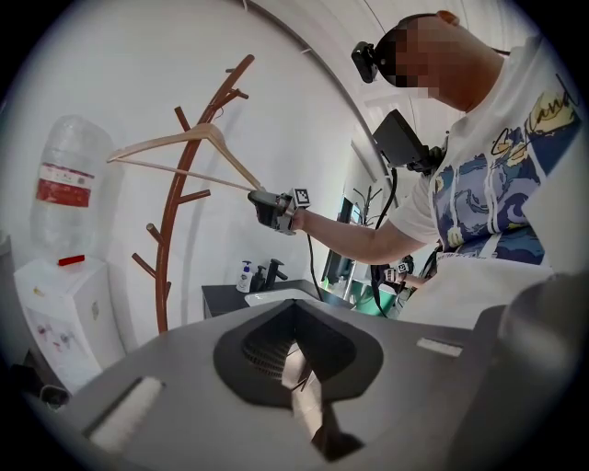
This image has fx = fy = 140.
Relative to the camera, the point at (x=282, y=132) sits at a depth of 757 millimeters.
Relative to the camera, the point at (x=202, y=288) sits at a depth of 589 millimeters.
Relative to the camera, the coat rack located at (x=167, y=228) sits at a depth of 279 millimeters.
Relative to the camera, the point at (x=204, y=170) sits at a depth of 535 millimeters.
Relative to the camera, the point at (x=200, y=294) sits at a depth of 606 millimeters.
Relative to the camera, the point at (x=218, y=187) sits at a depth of 593 millimeters.
